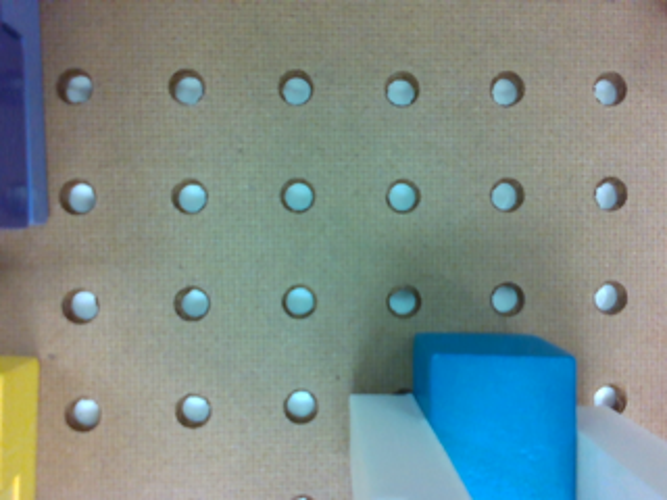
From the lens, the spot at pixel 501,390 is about 13 cm away.
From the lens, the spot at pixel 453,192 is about 15 cm away.
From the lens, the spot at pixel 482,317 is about 16 cm away.
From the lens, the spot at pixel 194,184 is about 15 cm away.
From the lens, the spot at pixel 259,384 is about 15 cm away.
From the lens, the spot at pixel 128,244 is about 15 cm away.
